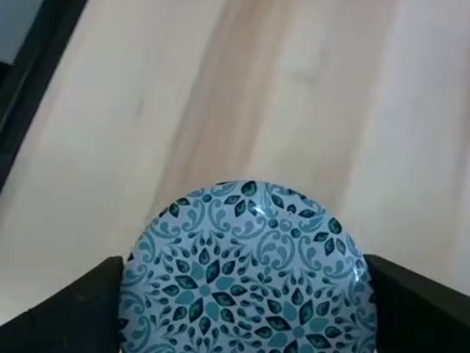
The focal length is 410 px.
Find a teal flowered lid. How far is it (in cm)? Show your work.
Pixel: (245, 298)
Opposite edges: (119, 308), (375, 308)
Size in the image = 375 - 119 = 256 px
True size: about 5.9 cm
Depth = focal length * true size / size in the image = 410 * 5.9 / 256 = 9.4 cm
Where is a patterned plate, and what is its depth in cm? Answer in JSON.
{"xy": [131, 331], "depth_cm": 9.1}
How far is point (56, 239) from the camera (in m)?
0.167
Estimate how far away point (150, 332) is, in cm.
9.0
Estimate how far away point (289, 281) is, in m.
0.092
